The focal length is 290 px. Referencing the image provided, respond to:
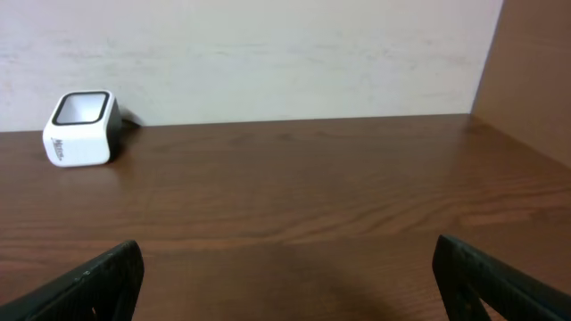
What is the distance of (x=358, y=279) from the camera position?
0.937 feet

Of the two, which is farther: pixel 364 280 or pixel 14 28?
pixel 14 28

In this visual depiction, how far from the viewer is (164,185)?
1.366 feet

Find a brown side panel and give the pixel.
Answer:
[531, 71]

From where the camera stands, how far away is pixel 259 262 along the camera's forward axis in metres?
0.302

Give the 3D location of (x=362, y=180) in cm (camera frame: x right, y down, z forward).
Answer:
(11.9, 3.2, 43.3)

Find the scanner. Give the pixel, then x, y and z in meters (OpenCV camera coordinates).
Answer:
(81,129), at (-0.291, -0.043, 0.415)

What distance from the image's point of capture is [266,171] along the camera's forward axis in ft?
1.480

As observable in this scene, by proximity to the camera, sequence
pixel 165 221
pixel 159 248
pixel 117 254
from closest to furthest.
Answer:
pixel 117 254 < pixel 159 248 < pixel 165 221

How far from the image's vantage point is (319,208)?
37.7cm

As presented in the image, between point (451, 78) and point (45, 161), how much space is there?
765 millimetres

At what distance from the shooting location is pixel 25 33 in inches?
18.45

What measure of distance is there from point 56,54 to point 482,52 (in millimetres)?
791

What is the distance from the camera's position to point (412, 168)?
463 mm

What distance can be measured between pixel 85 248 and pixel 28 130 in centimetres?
39.1

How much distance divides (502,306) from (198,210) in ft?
1.130

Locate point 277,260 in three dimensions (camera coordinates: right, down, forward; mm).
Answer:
(-5, 107, 304)

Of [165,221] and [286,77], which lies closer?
[165,221]

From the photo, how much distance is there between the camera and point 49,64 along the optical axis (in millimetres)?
494
